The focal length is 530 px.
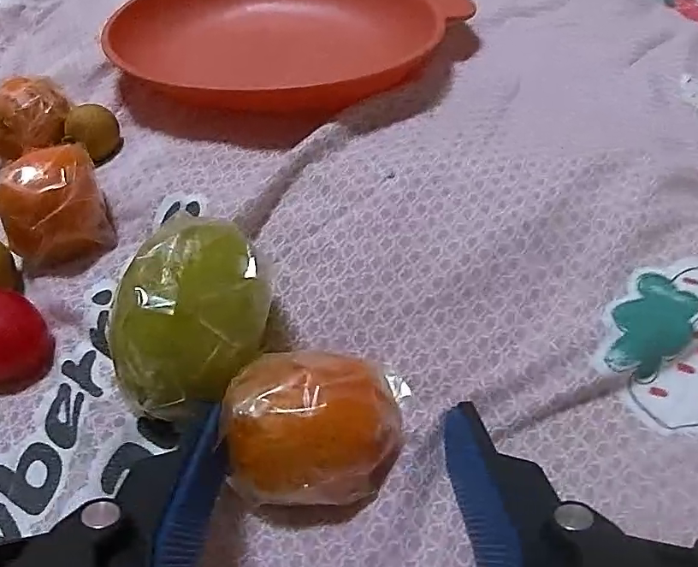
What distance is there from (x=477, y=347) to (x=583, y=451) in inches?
1.46

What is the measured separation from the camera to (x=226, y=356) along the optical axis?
116 mm

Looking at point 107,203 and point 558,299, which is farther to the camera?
point 107,203

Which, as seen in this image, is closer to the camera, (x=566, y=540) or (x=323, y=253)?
(x=566, y=540)

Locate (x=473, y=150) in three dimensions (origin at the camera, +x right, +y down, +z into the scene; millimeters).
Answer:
(42, -44, 168)

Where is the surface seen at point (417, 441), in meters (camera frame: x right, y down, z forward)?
(0.016, 0.036, 0.114)

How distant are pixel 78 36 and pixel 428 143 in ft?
0.698

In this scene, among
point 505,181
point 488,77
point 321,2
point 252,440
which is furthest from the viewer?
point 321,2

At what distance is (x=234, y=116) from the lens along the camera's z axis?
0.187 meters

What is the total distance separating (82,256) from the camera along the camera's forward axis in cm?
16.0

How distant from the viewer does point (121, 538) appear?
0.069 metres

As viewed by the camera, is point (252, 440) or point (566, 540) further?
point (252, 440)

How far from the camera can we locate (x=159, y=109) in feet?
0.649

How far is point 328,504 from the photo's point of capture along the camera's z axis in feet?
0.348

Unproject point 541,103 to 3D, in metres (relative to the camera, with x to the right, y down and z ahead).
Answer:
(0.075, -0.070, 0.186)

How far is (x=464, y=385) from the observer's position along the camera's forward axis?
0.122 m

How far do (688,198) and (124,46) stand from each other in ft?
0.780

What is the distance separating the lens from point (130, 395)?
0.116 m

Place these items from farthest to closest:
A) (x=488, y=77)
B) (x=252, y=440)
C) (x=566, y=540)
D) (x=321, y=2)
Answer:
(x=321, y=2) → (x=488, y=77) → (x=252, y=440) → (x=566, y=540)

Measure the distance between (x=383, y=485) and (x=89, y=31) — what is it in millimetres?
277

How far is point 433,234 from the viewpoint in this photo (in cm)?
14.8

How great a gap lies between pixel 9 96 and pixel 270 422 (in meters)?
0.172
